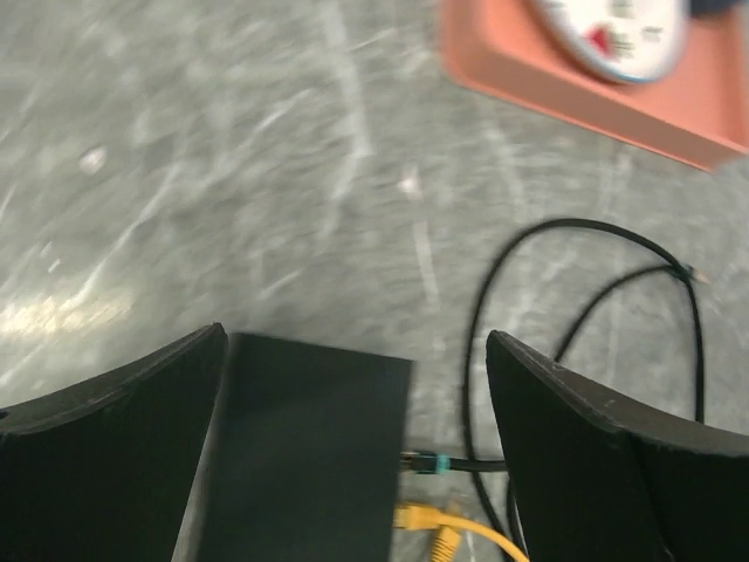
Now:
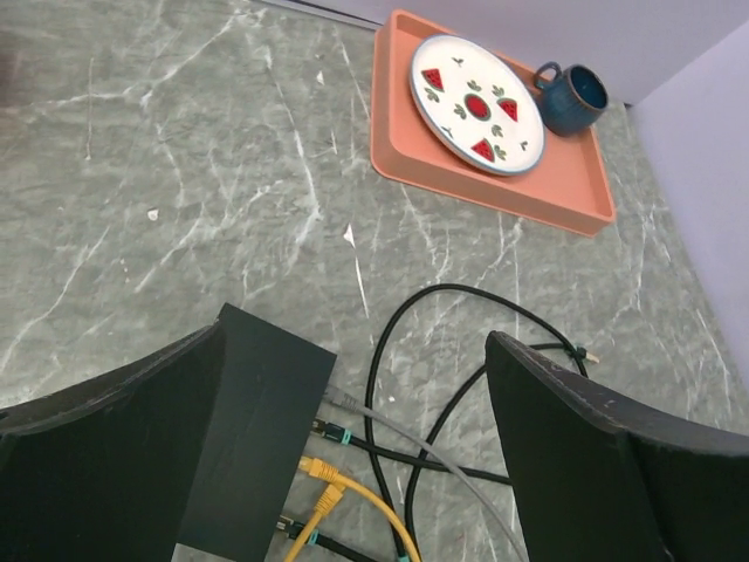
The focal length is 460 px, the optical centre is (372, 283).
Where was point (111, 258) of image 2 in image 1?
[25, 245]
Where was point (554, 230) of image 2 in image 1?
[667, 163]
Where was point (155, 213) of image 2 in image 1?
[97, 157]
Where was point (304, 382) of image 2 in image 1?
[355, 439]
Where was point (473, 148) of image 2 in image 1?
[585, 37]
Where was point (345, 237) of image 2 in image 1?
[405, 186]
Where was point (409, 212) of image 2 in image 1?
[491, 142]
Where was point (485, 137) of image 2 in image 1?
[602, 19]
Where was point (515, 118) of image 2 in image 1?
out of view
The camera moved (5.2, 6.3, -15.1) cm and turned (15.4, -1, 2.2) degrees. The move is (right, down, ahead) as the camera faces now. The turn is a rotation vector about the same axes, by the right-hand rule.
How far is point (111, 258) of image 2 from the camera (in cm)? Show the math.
Same point in image 1: (25, 245)
Lens distortion: small
With the camera's turn undone = (25, 245) rotated by (-15.4, 1, -2.2) degrees = (33, 383)
Parallax in y = 383 - 258 = 125 px
Pixels from centre = 383 - 283 = 100 px
Depth = (focal length * move down - pixels from centre * move ahead) / parallax = (460 * 6.3 - 100 * (-15.1)) / 125 = (2898 - (-1510)) / 125 = 4408 / 125 = 35.3 cm
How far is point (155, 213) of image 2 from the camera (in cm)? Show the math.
Same point in image 1: (97, 157)
Lens distortion: small
With the camera's turn undone = (97, 157) rotated by (-15.4, 1, -2.2) degrees = (114, 294)
Parallax in y = 294 - 213 = 81 px
Pixels from centre = 294 - 283 = 11 px
Depth = (focal length * move down - pixels from centre * move ahead) / parallax = (460 * 6.3 - 11 * (-15.1)) / 81 = (2898 - (-166.1)) / 81 = 3064.1 / 81 = 37.8 cm
